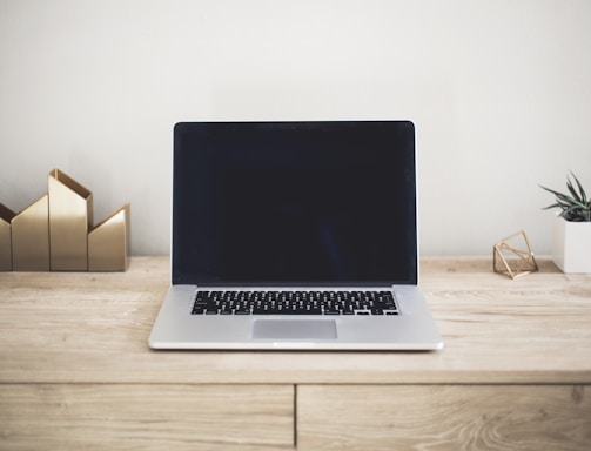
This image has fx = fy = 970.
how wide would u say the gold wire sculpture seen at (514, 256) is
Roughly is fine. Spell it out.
Seven centimetres
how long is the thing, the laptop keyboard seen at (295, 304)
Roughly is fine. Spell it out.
Twenty-eight centimetres
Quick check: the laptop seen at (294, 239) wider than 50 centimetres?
Nope
